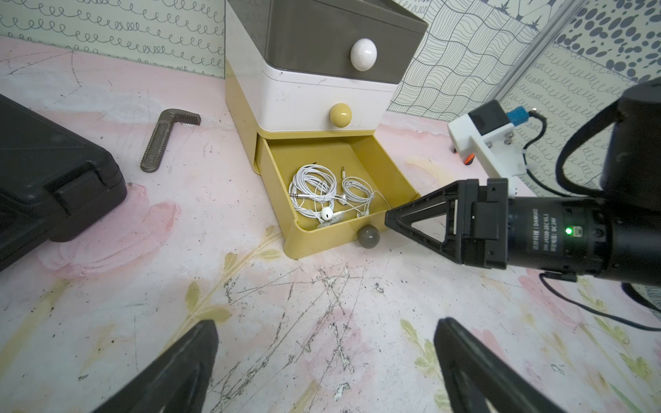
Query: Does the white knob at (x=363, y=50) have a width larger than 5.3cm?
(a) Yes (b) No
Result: b
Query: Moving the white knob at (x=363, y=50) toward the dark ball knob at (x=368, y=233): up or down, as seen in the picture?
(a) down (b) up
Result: a
